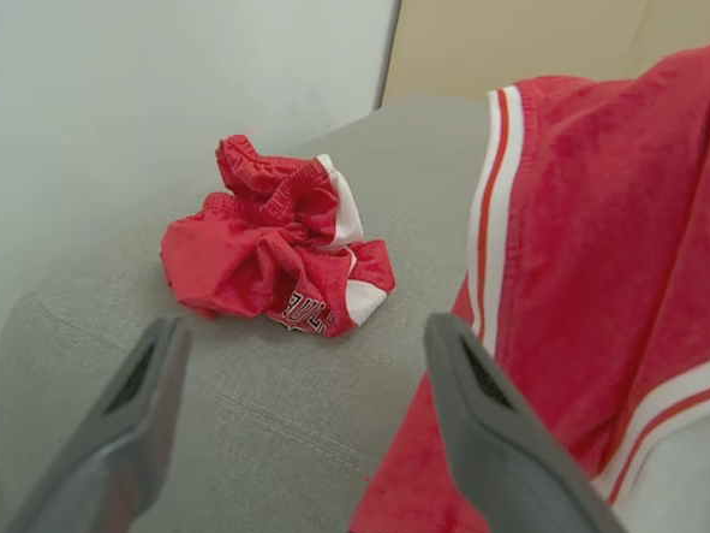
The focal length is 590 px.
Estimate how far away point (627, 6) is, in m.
1.222
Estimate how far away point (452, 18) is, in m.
1.386
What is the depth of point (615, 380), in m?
0.212
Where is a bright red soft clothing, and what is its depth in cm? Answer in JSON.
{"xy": [268, 255], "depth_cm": 39.8}
